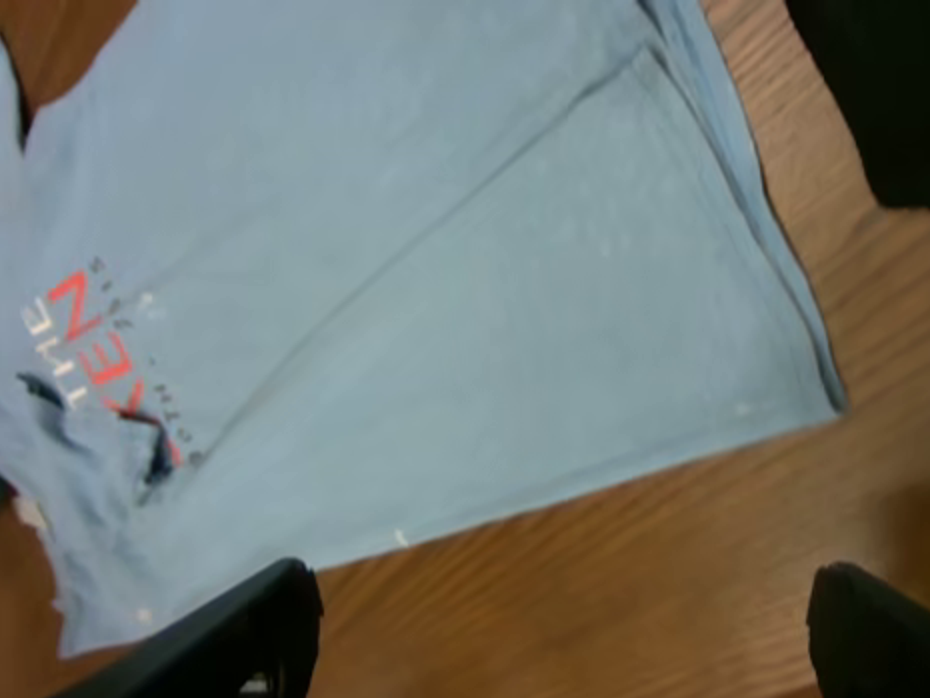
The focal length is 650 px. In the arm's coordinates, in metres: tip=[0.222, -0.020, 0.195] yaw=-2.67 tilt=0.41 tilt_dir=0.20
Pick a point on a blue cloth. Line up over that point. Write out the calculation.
Blue cloth: at (375, 283)
Spot straight below the gripper: (751, 297)
Offset right in the picture: about -0.202 m
Offset up in the picture: about -0.011 m (as if seen from straight overhead; perspective puts the point's pixel above the landing spot)
Picture right, in the arm's axes = (cos(yaw), sin(yaw)) = (cos(-2.67), sin(-2.67)) = (-0.891, -0.454)
Picture up, in the arm's axes = (-sin(yaw), cos(yaw)) = (0.454, -0.891)
Move = offset right * picture right + offset up * picture up = -0.202 * (-0.891, -0.454) + (-0.011) * (0.454, -0.891) = (0.175, 0.102) m
Goal = tip + move = (0.222, -0.020) + (0.175, 0.102) = (0.397, 0.082) m
Distance to move = sqrt(0.175^2 + 0.102^2) = 0.203 m
Lined up before the move (within 0.02 m)? 0.203 >= 0.02, so no
